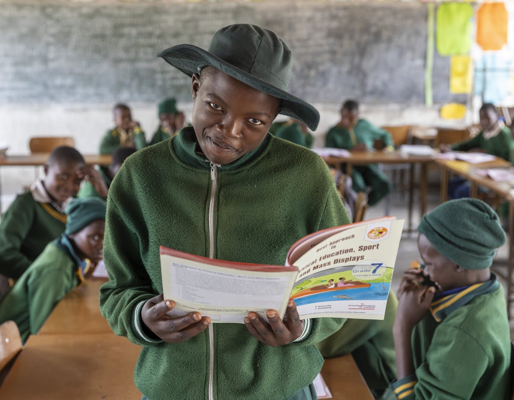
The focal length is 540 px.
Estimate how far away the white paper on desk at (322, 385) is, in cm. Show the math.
Opposite edges: (318, 374), (329, 398)
Actual span ~ 6.9 cm
Span in the image = sqrt((329 - 318)**2 + (398 - 374)**2) = 26 px
Depth = focal length * actual span / span in the image = 540 * 6.9 / 26 = 143.3 cm
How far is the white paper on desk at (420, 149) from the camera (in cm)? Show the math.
Opposite edges: (399, 149), (435, 151)
Actual span ~ 35.0 cm
Span in the image = sqrt((435 - 399)**2 + (151 - 149)**2) = 36 px
Depth = focal length * actual span / span in the image = 540 * 35.0 / 36 = 525.0 cm
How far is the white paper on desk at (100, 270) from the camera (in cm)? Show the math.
Opposite edges: (101, 259), (101, 278)
Actual span ~ 7.5 cm
Span in the image = 278 - 259 = 19 px
Depth = focal length * actual span / span in the image = 540 * 7.5 / 19 = 213.2 cm
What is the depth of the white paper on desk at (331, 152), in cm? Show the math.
Opposite edges: (314, 151), (349, 152)
Actual span ~ 33.8 cm
Span in the image = sqrt((349 - 314)**2 + (152 - 151)**2) = 35 px
Depth = focal length * actual span / span in the image = 540 * 33.8 / 35 = 521.5 cm
